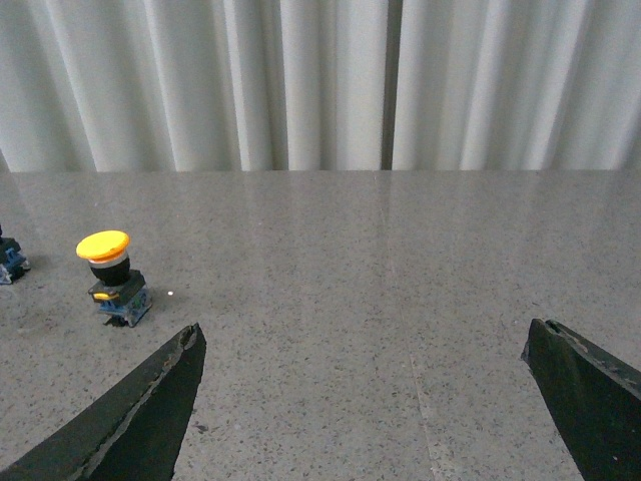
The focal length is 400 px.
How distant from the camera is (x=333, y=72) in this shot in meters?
0.644

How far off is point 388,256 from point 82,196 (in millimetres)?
471

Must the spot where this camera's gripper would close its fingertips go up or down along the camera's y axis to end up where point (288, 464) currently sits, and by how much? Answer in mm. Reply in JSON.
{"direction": "down", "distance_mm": 109}

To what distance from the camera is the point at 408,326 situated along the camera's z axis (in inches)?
13.42

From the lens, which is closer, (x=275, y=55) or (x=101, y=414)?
(x=101, y=414)

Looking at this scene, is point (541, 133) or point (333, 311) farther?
point (541, 133)

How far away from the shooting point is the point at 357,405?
0.273m

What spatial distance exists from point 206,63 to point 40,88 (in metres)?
0.288

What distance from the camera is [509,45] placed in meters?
0.590

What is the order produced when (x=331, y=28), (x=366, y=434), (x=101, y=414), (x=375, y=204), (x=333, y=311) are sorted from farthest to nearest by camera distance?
(x=331, y=28) → (x=375, y=204) → (x=333, y=311) → (x=366, y=434) → (x=101, y=414)

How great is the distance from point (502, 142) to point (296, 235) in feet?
1.383

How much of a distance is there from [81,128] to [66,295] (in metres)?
0.451

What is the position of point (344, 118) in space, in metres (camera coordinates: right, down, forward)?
(0.039, -0.214, 0.674)

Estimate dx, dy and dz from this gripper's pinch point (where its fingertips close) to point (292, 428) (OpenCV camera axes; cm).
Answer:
(-2.6, 9.6, 15.8)

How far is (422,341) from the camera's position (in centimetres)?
32.4

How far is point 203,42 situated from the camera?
2.076 ft

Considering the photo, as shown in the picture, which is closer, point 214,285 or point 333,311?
point 333,311

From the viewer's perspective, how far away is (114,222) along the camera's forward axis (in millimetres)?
520

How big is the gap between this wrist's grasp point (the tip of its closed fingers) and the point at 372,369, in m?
0.214

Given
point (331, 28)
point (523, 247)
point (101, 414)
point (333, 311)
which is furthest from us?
point (331, 28)

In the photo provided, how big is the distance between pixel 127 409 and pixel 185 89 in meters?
0.669

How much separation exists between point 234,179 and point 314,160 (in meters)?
0.145

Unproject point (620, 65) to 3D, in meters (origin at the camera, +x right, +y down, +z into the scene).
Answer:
(0.455, -0.273, 0.601)

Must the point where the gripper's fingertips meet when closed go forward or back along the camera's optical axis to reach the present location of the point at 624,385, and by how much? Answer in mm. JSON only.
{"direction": "back", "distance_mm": 27}

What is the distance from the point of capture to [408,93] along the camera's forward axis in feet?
2.063

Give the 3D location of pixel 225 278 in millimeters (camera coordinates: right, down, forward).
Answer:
(-97, 33, 406)

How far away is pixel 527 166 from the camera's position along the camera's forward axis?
69.0cm
